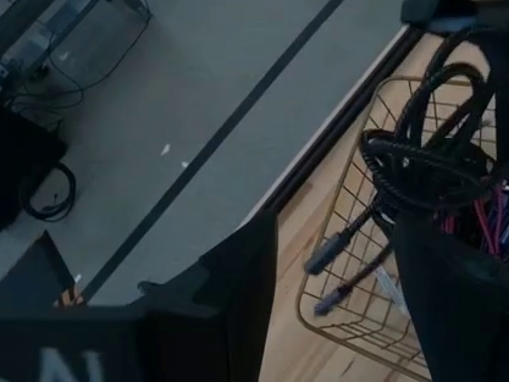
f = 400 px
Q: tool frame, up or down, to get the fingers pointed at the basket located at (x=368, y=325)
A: It's down.
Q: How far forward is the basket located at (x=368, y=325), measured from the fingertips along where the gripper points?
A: 274 mm or so.
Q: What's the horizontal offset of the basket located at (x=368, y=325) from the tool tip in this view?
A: Maybe 61 mm right.
